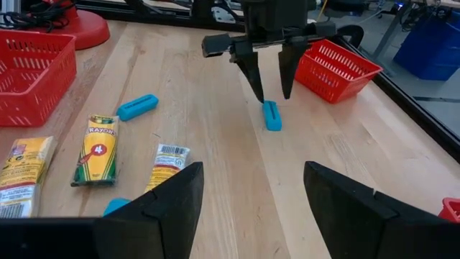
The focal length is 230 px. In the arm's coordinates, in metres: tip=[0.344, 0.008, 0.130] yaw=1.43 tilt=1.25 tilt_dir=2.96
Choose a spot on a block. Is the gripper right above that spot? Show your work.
Block: pixel (271, 114)
Where the gripper would land: below the image
Error right in the image: about 0.061 m
Error up in the image: about 0.213 m
Image right, in the arm's axes = (cos(yaw), sin(yaw)) = (cos(1.43), sin(1.43)) = (0.140, 0.990)
Image up, in the arm's axes = (-sin(yaw), cos(yaw)) = (-0.990, 0.140)
Move = error right * image right + error up * image up = 0.061 * (0.140, 0.990) + 0.213 * (-0.990, 0.140) = (-0.202, 0.090) m
Goal = tip + move = (0.344, 0.008) + (-0.202, 0.090) = (0.142, 0.098) m
Distance to move = sqrt((-0.202)^2 + 0.090^2) = 0.221 m
Lined up (within 0.02 m)? 0.221 >= 0.02, so no
